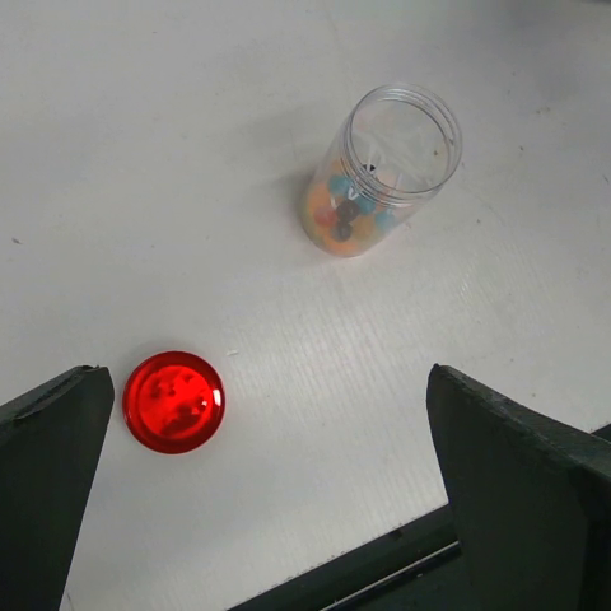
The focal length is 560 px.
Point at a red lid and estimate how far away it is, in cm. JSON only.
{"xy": [175, 397], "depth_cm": 35.7}
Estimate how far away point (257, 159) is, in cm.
40.0
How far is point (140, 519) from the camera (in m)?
0.351
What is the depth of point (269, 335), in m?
0.381
